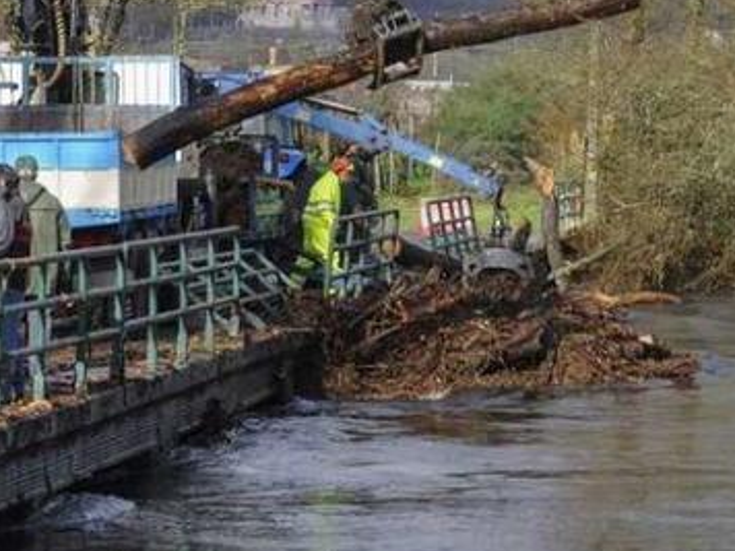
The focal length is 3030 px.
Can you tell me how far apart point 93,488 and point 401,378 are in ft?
23.5

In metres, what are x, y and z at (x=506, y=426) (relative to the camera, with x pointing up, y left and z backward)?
(-1.23, -1.14, -24.70)

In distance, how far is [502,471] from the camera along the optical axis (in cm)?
2155

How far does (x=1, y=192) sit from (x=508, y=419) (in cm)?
724

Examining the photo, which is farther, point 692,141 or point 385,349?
point 692,141

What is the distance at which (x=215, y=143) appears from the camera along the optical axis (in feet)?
97.0

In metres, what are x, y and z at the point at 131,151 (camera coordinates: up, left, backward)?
(1.02, 1.94, -24.77)

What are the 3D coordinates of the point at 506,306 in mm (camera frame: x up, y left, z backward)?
(-294, -1323, -28755)

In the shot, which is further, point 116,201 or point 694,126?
point 694,126

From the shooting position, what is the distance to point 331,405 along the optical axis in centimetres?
2642

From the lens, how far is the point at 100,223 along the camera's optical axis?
79.8ft

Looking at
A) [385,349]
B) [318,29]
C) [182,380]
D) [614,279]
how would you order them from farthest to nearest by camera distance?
[318,29]
[614,279]
[385,349]
[182,380]

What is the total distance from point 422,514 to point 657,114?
24509 mm

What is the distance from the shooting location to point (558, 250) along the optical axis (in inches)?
1578

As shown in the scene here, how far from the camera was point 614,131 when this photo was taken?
142 feet

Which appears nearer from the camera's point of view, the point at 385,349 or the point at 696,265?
the point at 385,349

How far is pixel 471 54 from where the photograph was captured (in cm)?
7752

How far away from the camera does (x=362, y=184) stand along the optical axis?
3352 centimetres

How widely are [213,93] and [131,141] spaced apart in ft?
12.4

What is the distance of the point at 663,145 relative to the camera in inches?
1673

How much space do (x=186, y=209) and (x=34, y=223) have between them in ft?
23.8

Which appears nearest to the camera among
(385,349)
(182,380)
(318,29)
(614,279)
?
(182,380)

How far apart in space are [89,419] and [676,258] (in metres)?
23.0
